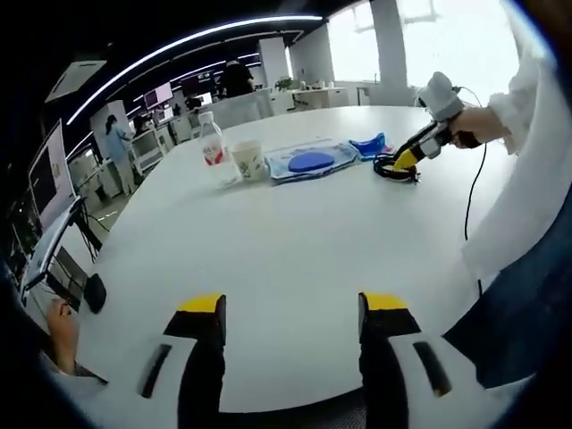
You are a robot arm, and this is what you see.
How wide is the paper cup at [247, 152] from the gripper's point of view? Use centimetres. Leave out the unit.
5.9
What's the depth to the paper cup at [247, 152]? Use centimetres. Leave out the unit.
36.0
